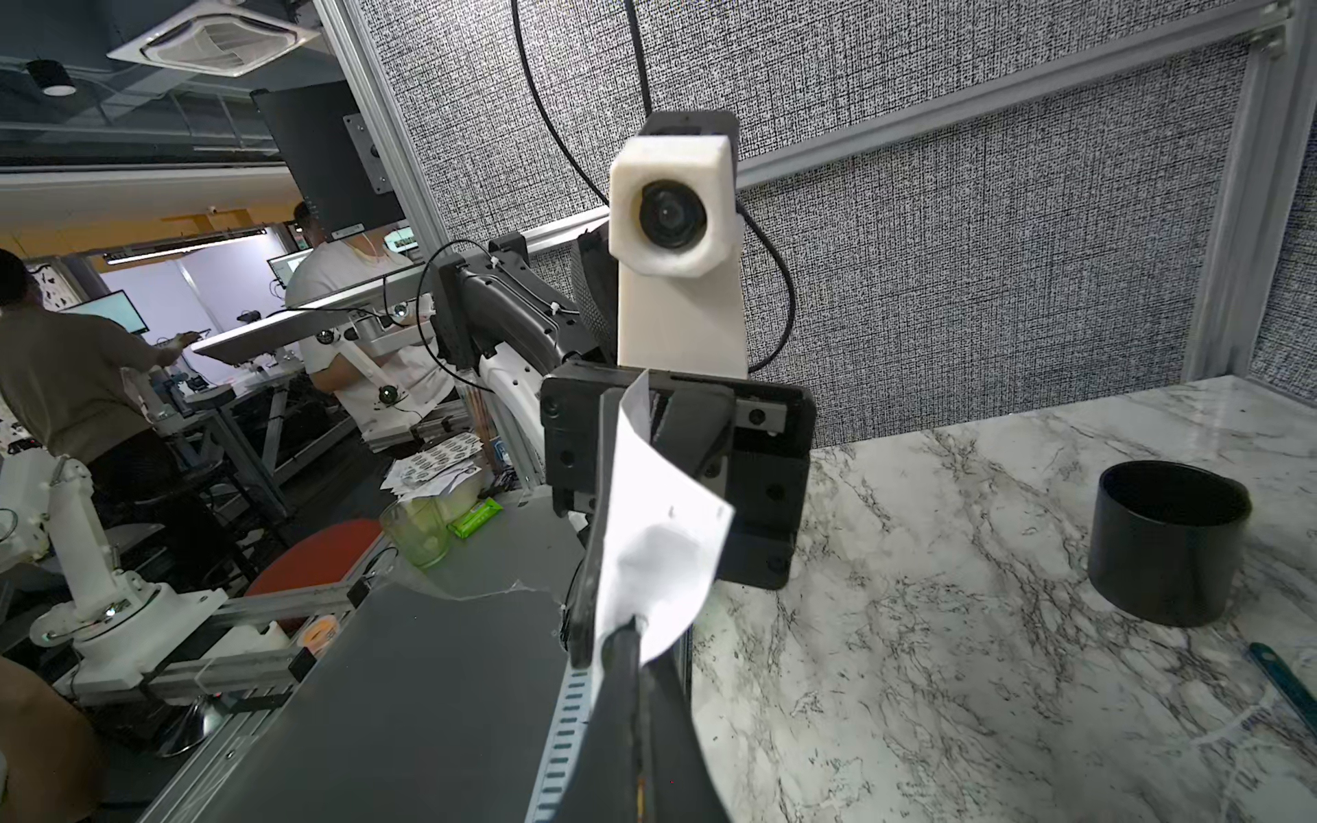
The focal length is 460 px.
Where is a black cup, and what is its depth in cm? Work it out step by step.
Location: (1167, 542)
Edges: (1151, 622), (1181, 463)
Size in pixels = √((1181 - 1151)² + (622 - 463)²) = 162 px
Real size ≈ 12.9 cm
Depth = focal length × real size / size in pixels = 460 × 12.9 / 162 = 36.6 cm
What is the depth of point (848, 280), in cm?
69.4
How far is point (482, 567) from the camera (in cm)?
72.5
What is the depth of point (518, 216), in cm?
70.4
